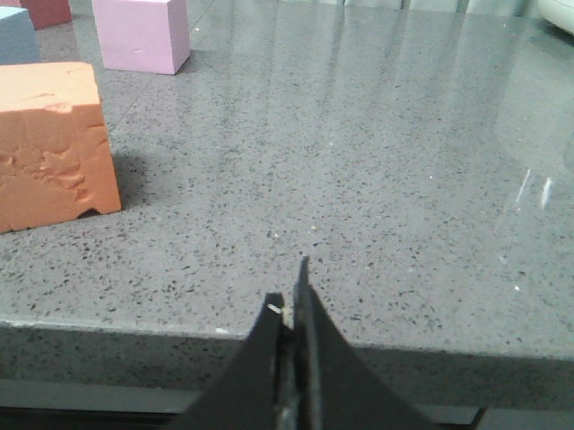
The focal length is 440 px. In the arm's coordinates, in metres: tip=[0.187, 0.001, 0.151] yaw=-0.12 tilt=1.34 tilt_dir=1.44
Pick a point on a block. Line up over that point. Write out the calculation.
Block: pixel (56, 166)
Spot straight below the gripper: (291, 425)
Offset right in the picture ≈ -0.106 m
Offset up in the picture ≈ 0.099 m
Picture right, in the arm's axes = (cos(yaw), sin(yaw)) = (cos(-0.12), sin(-0.12)) = (0.993, -0.120)
Picture up, in the arm's axes = (-sin(yaw), cos(yaw)) = (0.120, 0.993)
Move = offset right × picture right + offset up × picture up = -0.106 × (0.993, -0.120) + 0.099 × (0.120, 0.993) = (-0.093, 0.111) m
Goal = tip + move = (0.187, 0.001) + (-0.093, 0.111) = (0.094, 0.112) m
Length of the move = √((-0.093)² + 0.111²) = 0.145 m
Lined up already (within 0.02 m)? 0.145 ≥ 0.02, so no
